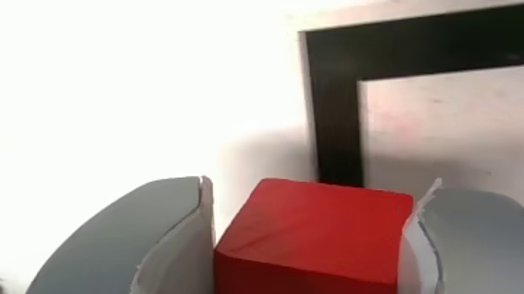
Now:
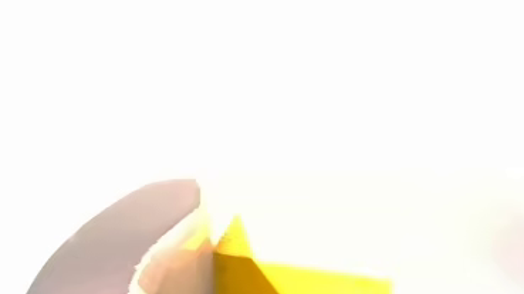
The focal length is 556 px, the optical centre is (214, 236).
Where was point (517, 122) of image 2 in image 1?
out of view
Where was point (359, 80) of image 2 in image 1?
out of view
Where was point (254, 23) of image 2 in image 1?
out of view
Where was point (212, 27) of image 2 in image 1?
out of view
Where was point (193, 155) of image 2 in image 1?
out of view
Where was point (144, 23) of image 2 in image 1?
out of view
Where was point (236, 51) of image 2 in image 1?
out of view
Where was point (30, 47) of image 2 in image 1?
out of view
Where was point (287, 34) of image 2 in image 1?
out of view
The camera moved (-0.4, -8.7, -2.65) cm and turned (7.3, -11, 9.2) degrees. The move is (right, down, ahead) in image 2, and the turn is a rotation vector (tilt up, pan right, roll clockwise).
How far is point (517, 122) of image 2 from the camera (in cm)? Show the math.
In image 1: out of view, so can't triangulate
Depth by eye ~ 15.4 cm
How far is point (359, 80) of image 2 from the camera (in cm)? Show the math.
In image 1: out of view, so can't triangulate
Depth by eye ~ 16.2 cm
